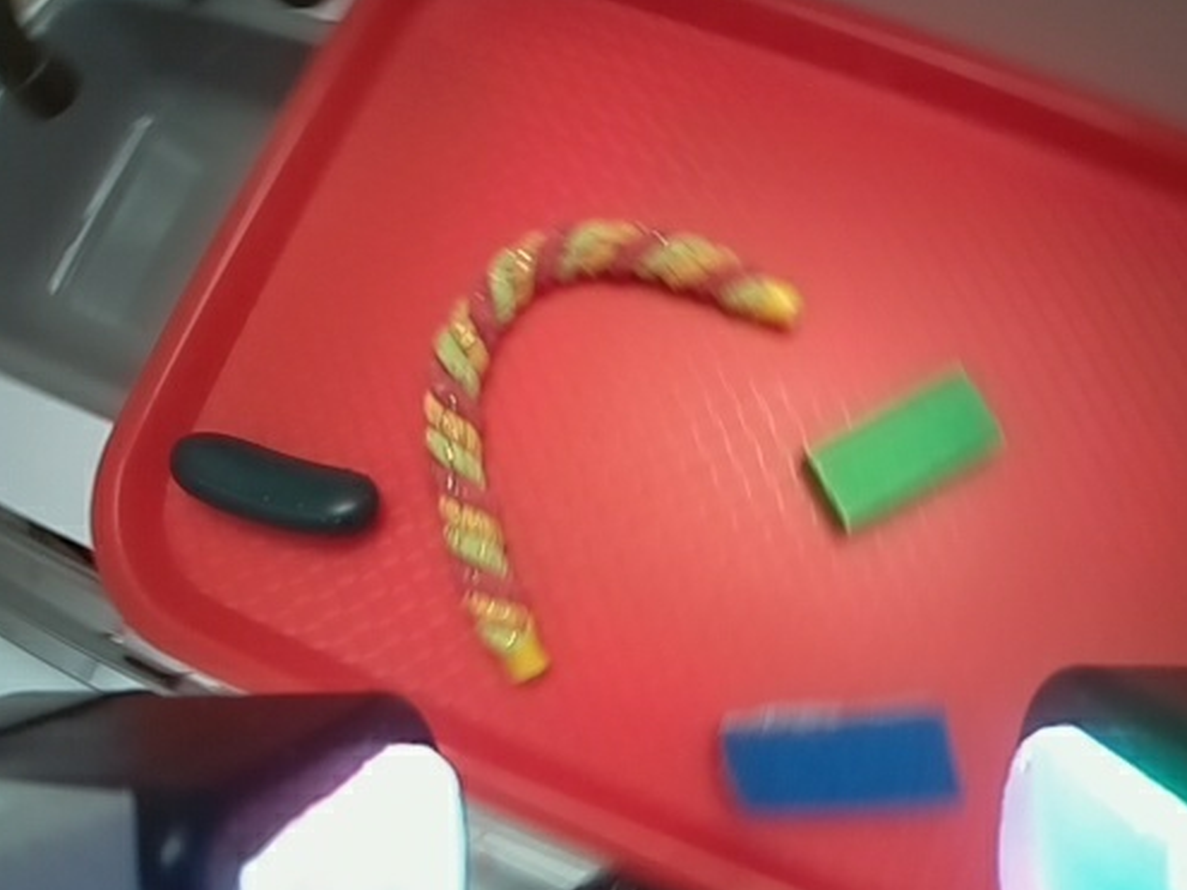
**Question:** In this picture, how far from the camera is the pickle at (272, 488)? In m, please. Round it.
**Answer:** 0.25m

